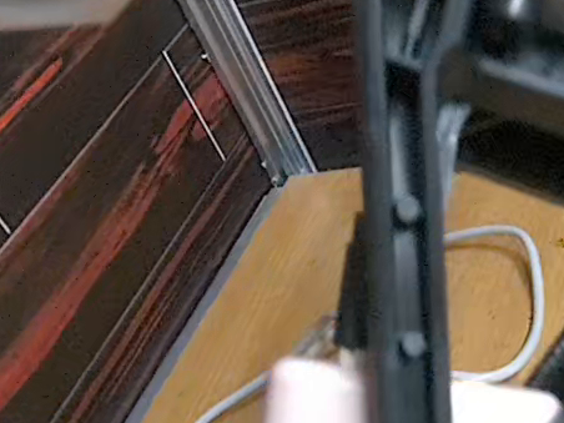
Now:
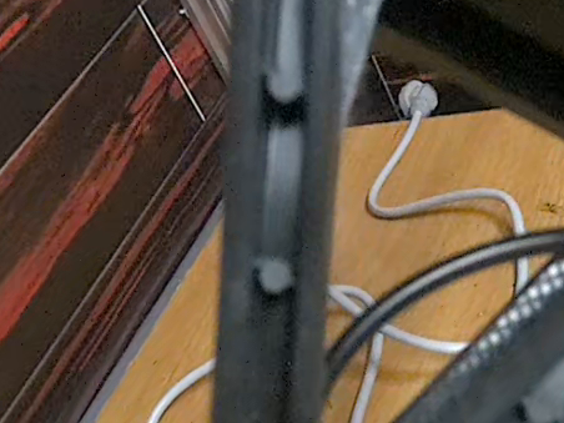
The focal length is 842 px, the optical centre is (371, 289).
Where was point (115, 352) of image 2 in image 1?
[139, 385]
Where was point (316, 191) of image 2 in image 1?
moved
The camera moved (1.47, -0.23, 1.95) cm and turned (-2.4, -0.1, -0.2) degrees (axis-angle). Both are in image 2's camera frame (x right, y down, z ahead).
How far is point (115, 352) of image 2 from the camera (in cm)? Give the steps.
In image 1: (139, 385)
Lens distortion: small
Without the rotation = (139, 385) rotated by (2.4, 0.1, 0.2) degrees = (141, 349)
Parallax in x = 141 - 115 = 26 px
Pixels from centre = 141 - 371 = -230 px
Depth = (focal length * move right - pixels from centre * move ahead) / parallax = (842 * 1.47 - (-230) * 1.95) / 26 = (1237.74 - (-448.5)) / 26 = 1686.24 / 26 = 64.9 cm
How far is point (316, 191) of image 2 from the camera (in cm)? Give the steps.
In image 1: it moved, so can't triangulate
Estimated depth: about 6.8 cm
